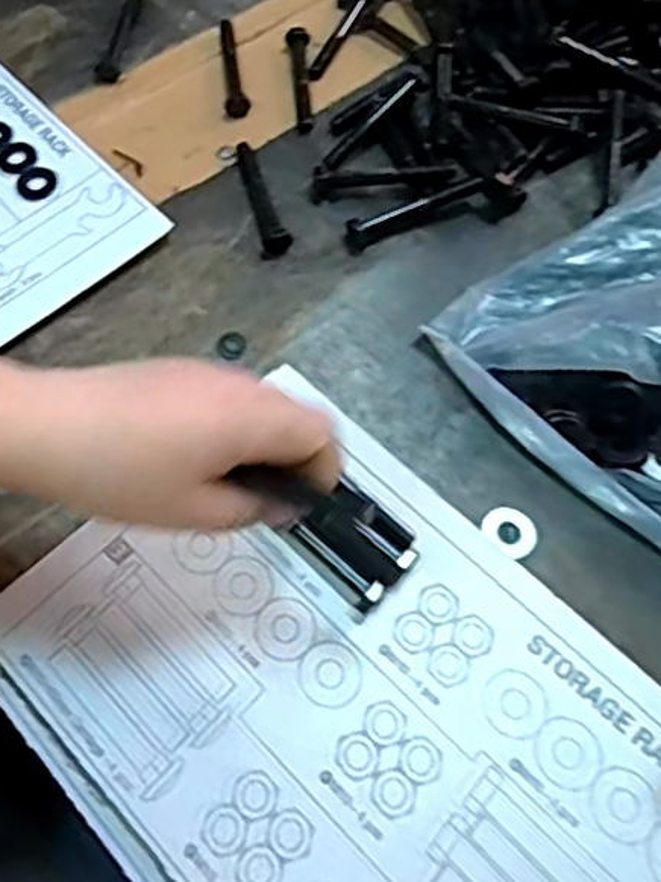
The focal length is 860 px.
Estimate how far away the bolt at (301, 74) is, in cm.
54.4
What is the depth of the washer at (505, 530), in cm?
39.8
